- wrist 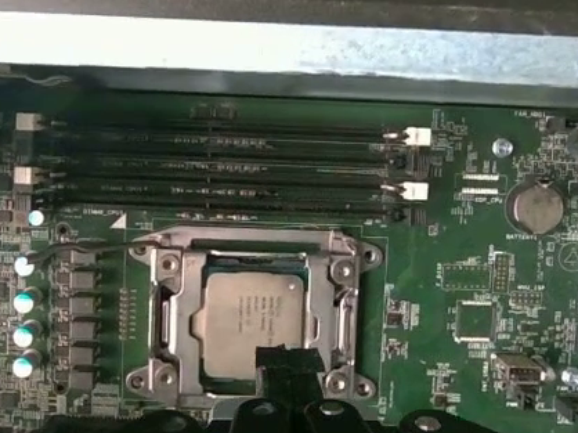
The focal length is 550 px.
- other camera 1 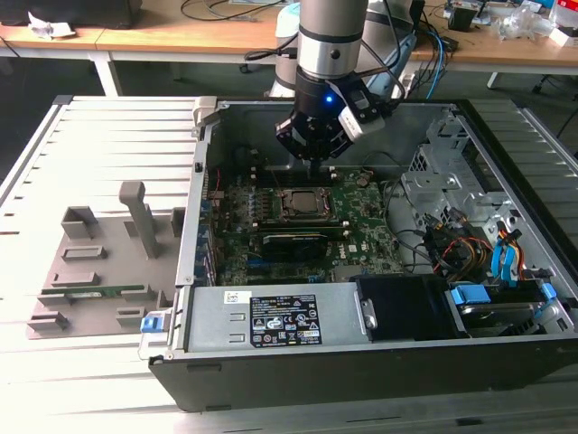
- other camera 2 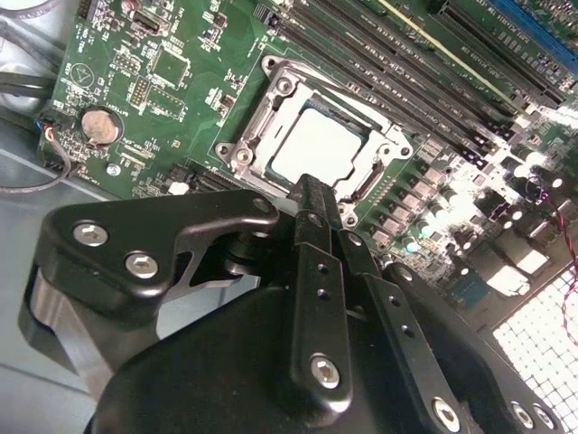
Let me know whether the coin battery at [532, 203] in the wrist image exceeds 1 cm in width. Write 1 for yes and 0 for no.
1
